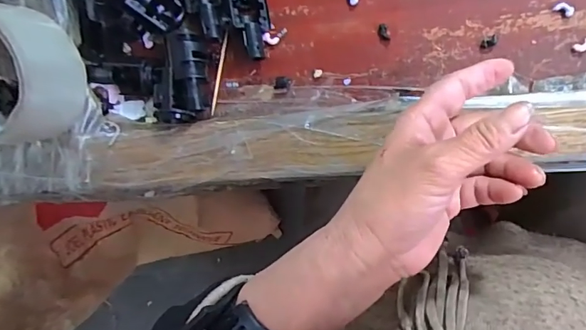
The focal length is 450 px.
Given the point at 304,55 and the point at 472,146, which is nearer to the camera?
the point at 472,146

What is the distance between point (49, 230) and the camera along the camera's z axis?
75.3 cm

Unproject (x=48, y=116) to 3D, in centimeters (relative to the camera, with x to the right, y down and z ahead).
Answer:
(-15.5, -3.0, 32.6)

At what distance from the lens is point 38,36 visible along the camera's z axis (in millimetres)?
319

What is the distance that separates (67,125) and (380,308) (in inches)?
9.88

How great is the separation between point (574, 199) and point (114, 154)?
0.372m

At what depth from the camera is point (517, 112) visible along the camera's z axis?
0.190m

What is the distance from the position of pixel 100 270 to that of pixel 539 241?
757 mm

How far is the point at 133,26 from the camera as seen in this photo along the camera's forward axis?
342 mm

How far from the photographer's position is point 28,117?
311 millimetres

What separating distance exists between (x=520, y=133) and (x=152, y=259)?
39.08 inches

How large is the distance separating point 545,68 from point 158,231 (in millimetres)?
885

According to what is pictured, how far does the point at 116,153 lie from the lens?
34.0cm

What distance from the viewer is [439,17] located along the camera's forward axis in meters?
0.289

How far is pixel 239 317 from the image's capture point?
8.84 inches

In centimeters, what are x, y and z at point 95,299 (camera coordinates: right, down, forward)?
(-33.1, 23.4, 81.9)

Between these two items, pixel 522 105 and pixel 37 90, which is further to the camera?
pixel 37 90

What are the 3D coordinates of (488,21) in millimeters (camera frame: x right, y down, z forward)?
(127, -93, 279)

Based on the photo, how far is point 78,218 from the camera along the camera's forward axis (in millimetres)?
810

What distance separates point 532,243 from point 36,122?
1.170 ft

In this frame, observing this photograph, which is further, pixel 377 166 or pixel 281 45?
pixel 281 45

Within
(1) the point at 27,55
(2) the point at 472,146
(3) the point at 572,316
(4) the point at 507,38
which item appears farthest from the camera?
(1) the point at 27,55

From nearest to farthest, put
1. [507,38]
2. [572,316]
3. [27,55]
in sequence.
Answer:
[572,316] → [507,38] → [27,55]
